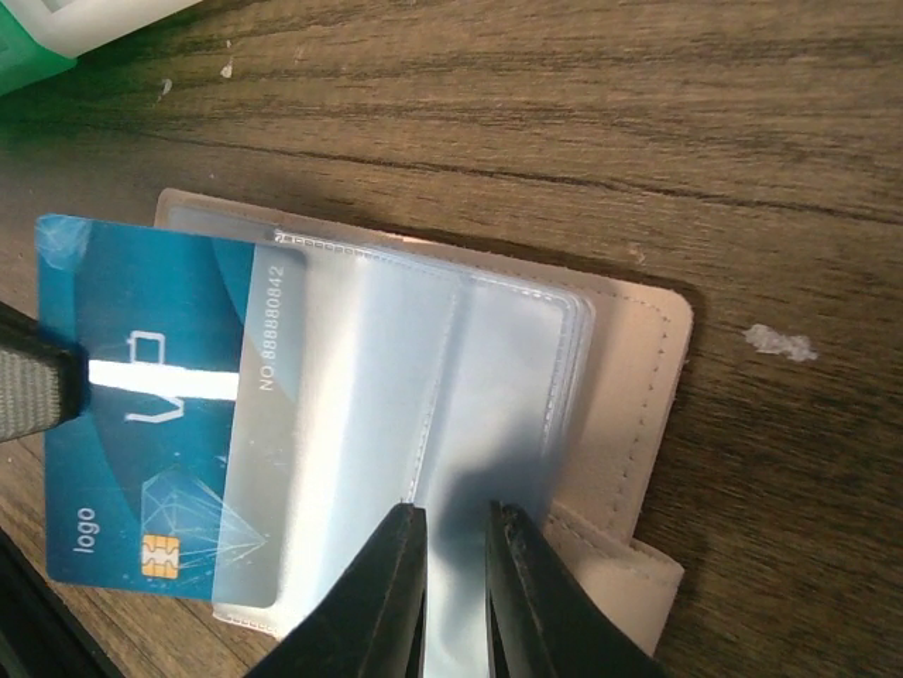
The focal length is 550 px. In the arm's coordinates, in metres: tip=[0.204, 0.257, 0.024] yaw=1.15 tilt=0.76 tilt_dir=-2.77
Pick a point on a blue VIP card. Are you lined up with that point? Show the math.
Blue VIP card: at (177, 321)
Spot straight below the gripper: (468, 533)
Offset right in the picture ≈ -0.056 m
Offset up in the picture ≈ 0.039 m
Picture right, in the arm's axes = (cos(yaw), sin(yaw)) = (cos(1.15), sin(1.15)) = (0.408, 0.913)
Picture up, in the arm's axes = (-sin(yaw), cos(yaw)) = (-0.913, 0.408)
Move = offset right · picture right + offset up · picture up = -0.056 · (0.408, 0.913) + 0.039 · (-0.913, 0.408) = (-0.058, -0.035) m
New position = tip + move = (0.204, 0.257) + (-0.058, -0.035) = (0.146, 0.222) m
Length of the move = √((-0.058)² + (-0.035)²) = 0.068 m
Lined up (within 0.02 m)? 0.068 ≥ 0.02, so no
